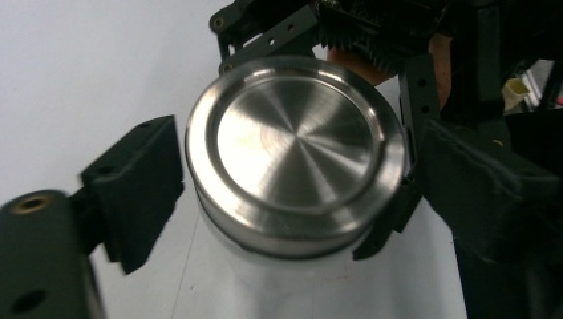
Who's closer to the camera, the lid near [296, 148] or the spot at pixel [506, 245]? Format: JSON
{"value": "spot at pixel [506, 245]"}

